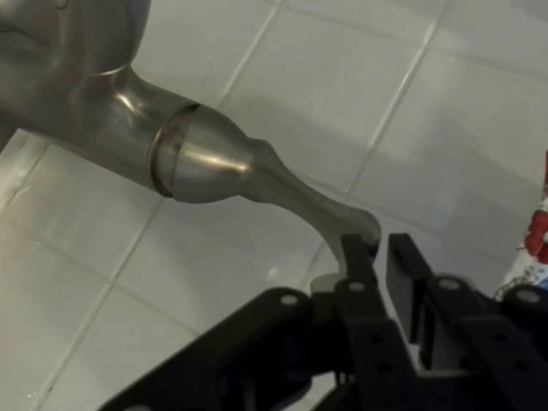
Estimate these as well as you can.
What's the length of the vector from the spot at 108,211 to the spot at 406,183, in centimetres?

Looks like 19.8 centimetres.

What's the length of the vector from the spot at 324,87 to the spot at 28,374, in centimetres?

Looks like 26.2 centimetres.

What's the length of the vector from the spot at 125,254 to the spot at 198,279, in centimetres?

Looks like 5.6 centimetres.

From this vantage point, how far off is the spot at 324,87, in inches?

Looks like 12.2 inches.

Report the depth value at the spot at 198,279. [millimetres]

Somewhere near 294 millimetres.

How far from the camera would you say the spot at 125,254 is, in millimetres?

About 315 millimetres from the camera.

